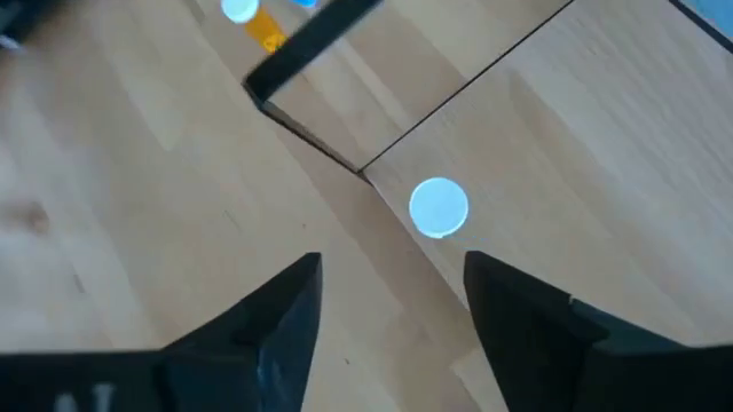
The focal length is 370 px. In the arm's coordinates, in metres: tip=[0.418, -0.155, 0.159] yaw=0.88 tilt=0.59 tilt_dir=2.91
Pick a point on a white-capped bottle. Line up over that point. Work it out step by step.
White-capped bottle: at (439, 207)
Spot straight below the gripper: (435, 268)
Offset right in the image ≈ 0.007 m
Offset up in the image ≈ 0.026 m
Image right, in the arm's axes = (cos(yaw), sin(yaw)) = (cos(0.88), sin(0.88)) = (0.637, 0.771)
Image up, in the arm's axes = (-sin(yaw), cos(yaw)) = (-0.771, 0.637)
Move = offset right × image right + offset up × image up = 0.007 × (0.637, 0.771) + 0.026 × (-0.771, 0.637) = (-0.016, 0.022) m
New position = tip + move = (0.418, -0.155) + (-0.016, 0.022) = (0.402, -0.133) m
Length of the move = √((-0.016)² + 0.022²) = 0.027 m
Lined up already (within 0.02 m)? 0.027 ≥ 0.02, so no
